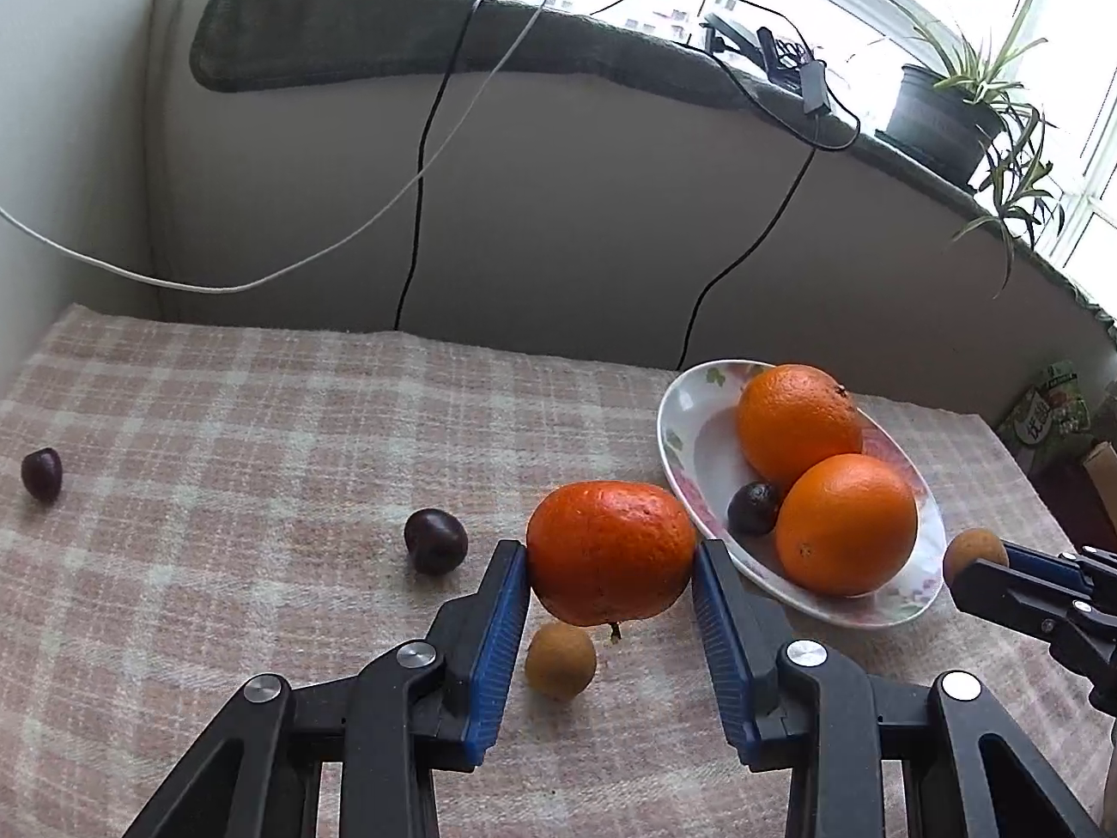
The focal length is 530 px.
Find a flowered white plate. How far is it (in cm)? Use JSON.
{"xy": [682, 433], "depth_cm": 25.9}
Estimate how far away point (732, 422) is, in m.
0.29
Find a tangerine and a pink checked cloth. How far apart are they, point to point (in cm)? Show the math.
Tangerine: pixel (612, 551), depth ≈ 10.8 cm
Pink checked cloth: pixel (191, 621), depth ≈ 13.4 cm
Difference across the image ≈ 15.7 cm
Depth difference = 13.4 − 10.8 = 2.6 cm
Total distance = √(difference across the image² + depth difference²) = √(15.7² + 2.6²) = 15.9 cm
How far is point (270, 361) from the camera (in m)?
0.23
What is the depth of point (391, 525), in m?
0.20
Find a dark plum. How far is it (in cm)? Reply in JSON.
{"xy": [754, 507], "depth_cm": 23.3}
